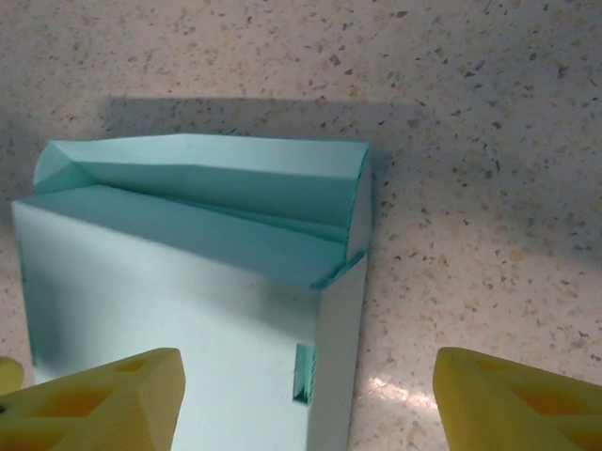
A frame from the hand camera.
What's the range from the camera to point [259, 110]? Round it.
16 cm

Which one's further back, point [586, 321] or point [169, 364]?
Point [586, 321]

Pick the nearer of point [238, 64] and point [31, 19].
Point [238, 64]

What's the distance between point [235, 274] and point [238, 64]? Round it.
10 cm

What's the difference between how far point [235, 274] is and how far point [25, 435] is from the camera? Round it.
6 cm

